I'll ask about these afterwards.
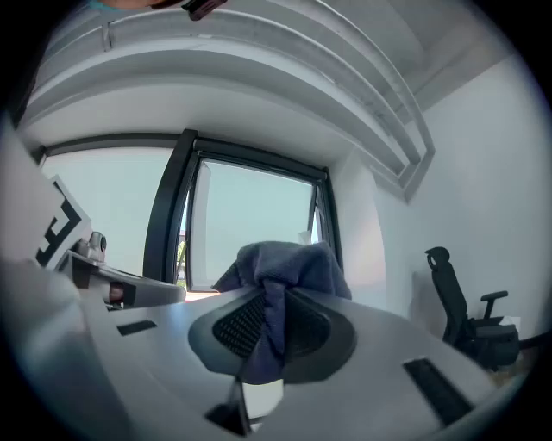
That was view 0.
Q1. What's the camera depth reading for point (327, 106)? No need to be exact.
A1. Its depth is about 567 mm.

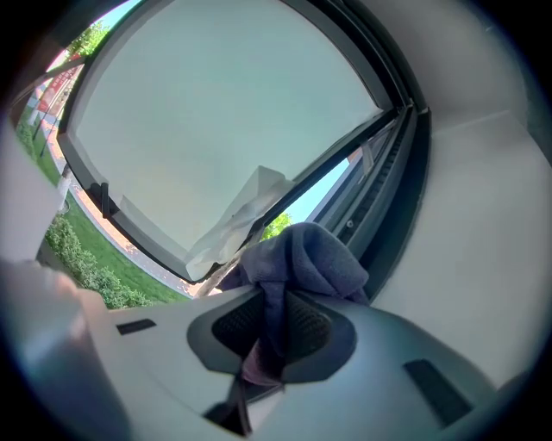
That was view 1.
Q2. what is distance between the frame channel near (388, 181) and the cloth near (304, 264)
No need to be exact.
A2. It comes to 142 mm.

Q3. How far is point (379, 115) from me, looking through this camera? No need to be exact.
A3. About 239 mm.

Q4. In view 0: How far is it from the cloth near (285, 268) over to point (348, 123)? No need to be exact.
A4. Best guess: 965 mm.

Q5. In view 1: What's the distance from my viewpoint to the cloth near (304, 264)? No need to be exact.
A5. Approximately 93 mm.

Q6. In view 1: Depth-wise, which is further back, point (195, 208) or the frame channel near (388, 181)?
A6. Looks like point (195, 208).

